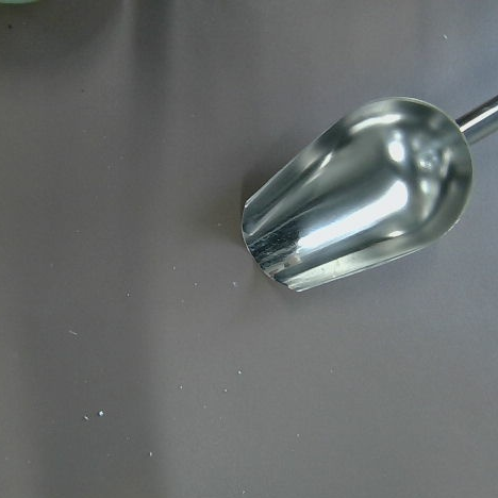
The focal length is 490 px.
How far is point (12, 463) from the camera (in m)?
0.349
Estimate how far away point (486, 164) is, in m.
0.345
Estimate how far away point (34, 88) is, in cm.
33.9
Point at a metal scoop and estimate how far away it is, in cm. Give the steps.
Position in the image: (359, 197)
Edges: (368, 104), (442, 235)
Apparent size = √((442 − 368)² + (235 − 104)²) = 150 px
Actual size ≈ 9.5 cm
Distance = focal length × actual size ÷ apparent size = 490 × 9.5 ÷ 150 = 31.0 cm
